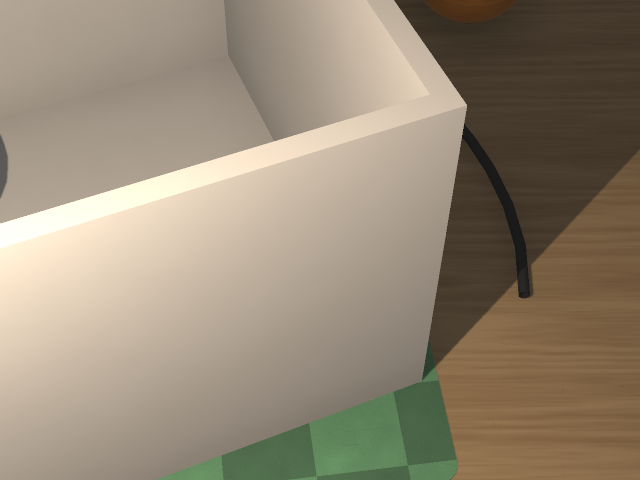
Please tell me the depth of the surface at x=352, y=261 as seen from the camera. In centimetres, please. Round it. 49
Check which of the surface at x=135, y=325 and the surface at x=614, y=271 is farther from the camera. surface at x=614, y=271
is the camera less than 140 cm away from the surface at x=29, y=50 yes
What's the 3D distance the surface at x=602, y=100 to the surface at x=29, y=50, in centimetres? Round it. 39
Which is more close to camera, the surface at x=2, y=219 or the surface at x=190, y=177? surface at x=190, y=177
If I'm looking through this camera, how far away is the surface at x=602, y=100, in centimetres? Round it. 75
Estimate how far the surface at x=2, y=219 lies from the surface at x=135, y=325 in the physical scene. In centimetres, please. Round it. 25
